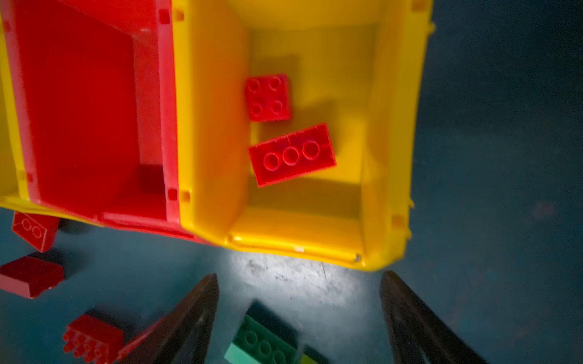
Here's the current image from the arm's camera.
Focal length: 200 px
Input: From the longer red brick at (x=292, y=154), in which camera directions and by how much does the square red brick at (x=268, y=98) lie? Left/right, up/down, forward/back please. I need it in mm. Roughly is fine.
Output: left: 18 / up: 39 / back: 1
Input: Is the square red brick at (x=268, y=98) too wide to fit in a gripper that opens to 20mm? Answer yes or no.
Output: Yes.
